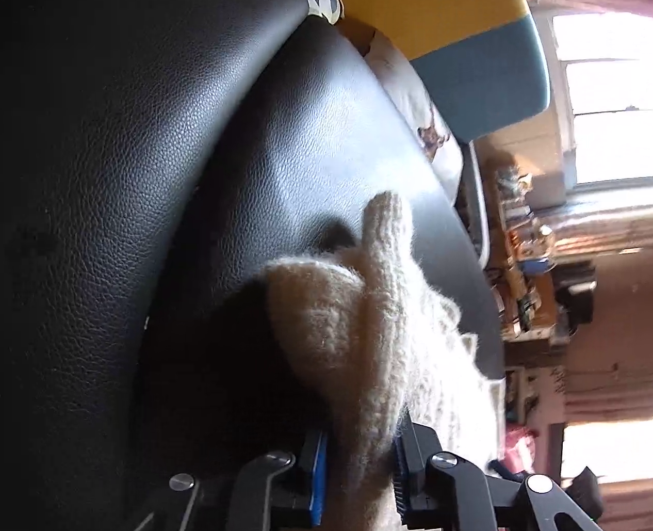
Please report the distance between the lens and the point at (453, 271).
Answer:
About 43 cm
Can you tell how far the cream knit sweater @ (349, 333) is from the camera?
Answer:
About 11 cm
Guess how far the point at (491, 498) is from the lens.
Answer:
About 5 cm
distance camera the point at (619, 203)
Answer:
About 116 cm
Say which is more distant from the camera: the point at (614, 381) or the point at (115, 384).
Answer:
The point at (614, 381)
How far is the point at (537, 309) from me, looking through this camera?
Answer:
About 191 cm
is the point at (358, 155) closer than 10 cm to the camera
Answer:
No
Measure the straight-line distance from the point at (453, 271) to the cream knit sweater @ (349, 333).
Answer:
About 36 cm
